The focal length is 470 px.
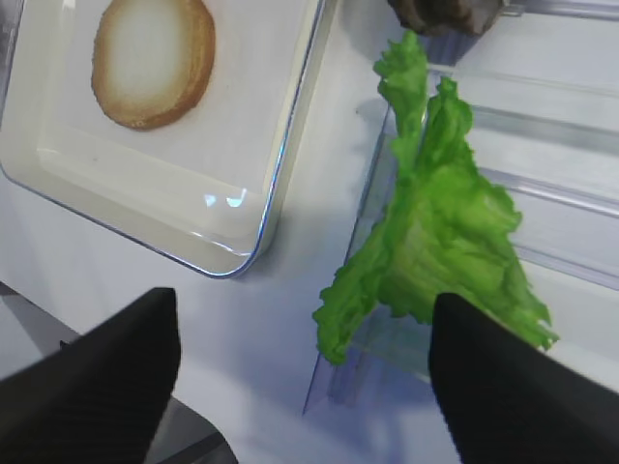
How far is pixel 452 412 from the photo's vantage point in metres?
0.108

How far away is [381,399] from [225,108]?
0.184 meters

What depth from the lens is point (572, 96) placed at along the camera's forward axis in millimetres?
198

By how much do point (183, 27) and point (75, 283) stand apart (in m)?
0.205

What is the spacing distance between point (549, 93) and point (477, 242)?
103mm

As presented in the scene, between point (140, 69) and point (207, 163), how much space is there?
0.072 meters

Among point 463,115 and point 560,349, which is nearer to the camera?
point 463,115

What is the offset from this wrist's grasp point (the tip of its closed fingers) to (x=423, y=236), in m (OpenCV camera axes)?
(0.038, -0.019, 0.037)

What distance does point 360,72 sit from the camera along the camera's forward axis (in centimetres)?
24.5

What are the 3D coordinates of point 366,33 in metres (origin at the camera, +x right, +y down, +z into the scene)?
(0.028, -0.095, 0.243)

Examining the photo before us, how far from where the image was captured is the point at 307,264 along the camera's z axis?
259 millimetres

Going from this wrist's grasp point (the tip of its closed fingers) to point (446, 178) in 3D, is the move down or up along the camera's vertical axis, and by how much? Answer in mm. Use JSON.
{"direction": "up", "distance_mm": 37}

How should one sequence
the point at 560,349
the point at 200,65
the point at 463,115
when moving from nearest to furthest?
1. the point at 463,115
2. the point at 560,349
3. the point at 200,65

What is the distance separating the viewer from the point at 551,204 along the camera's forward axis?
20.1cm

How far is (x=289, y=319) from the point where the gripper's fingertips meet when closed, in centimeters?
14.6

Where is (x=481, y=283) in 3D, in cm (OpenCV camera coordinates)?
(5.2, 2.0, 14.6)

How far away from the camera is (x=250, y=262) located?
0.250 meters

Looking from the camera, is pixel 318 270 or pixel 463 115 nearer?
pixel 463 115

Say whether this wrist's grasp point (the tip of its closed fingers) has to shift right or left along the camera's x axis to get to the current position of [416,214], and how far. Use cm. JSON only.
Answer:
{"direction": "right", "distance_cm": 3.6}

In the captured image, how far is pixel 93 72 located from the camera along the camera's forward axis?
316mm

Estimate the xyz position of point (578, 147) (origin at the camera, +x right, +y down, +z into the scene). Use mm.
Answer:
(110, -29, 196)

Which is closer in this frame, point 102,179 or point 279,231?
point 279,231

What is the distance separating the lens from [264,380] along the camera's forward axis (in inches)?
10.74

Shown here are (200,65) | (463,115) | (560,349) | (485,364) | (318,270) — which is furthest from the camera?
(200,65)

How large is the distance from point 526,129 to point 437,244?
0.088m

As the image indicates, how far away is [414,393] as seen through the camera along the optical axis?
229mm

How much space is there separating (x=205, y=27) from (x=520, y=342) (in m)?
0.252
